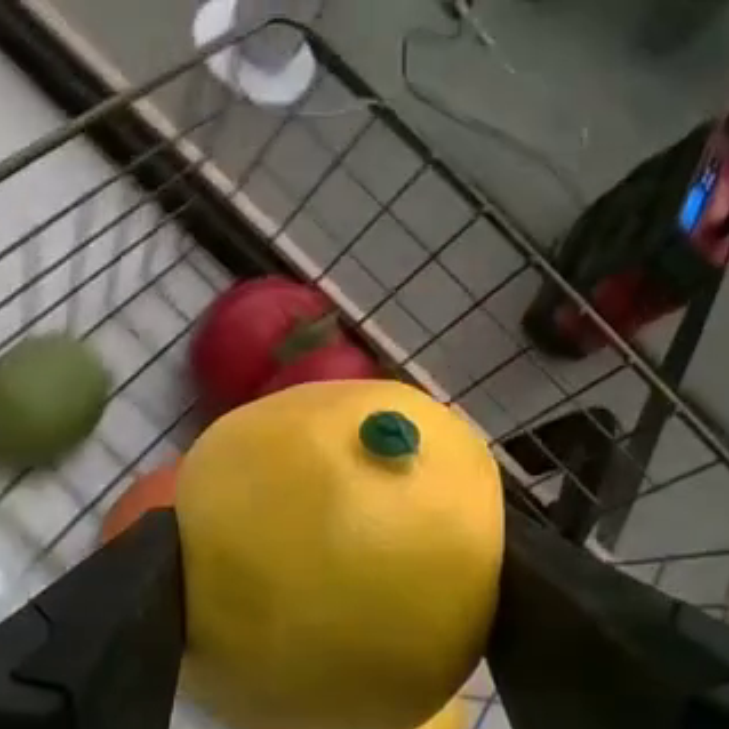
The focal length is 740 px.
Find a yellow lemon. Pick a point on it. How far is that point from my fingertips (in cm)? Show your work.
Where the fingertips would meet: at (328, 541), depth ≈ 10.9 cm
Yellow lemon: at (343, 567), depth ≈ 8.8 cm
Ahead = object depth - fingertip depth = 8.8 - 10.9 = -2.1 cm
Right of the fingertips ≈ 0.0 cm
Down from the fingertips ≈ 0.0 cm
Total distance = √(ahead² + right² + down²) = √((-2.1)² + 0.0² + 0.0²) = 2.1 cm
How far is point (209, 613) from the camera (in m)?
0.095
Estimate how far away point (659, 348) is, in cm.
185.3
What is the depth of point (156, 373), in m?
0.358
